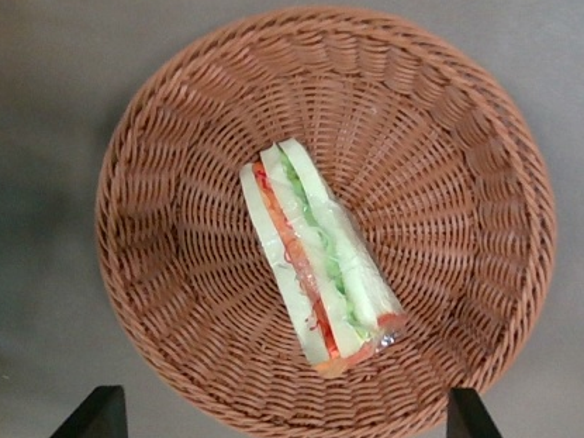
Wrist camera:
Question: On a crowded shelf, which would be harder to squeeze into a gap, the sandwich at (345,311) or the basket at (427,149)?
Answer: the basket

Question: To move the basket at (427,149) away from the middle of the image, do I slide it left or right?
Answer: right

